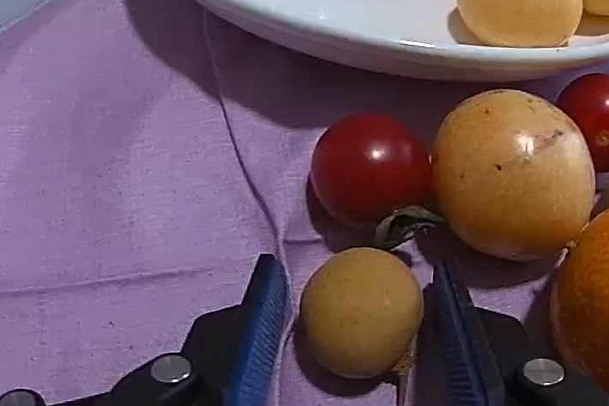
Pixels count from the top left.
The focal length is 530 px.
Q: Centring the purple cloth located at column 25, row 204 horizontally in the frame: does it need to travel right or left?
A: right
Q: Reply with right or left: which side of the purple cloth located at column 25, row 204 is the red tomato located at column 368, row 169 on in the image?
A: right
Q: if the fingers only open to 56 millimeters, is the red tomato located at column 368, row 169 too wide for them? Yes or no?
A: no
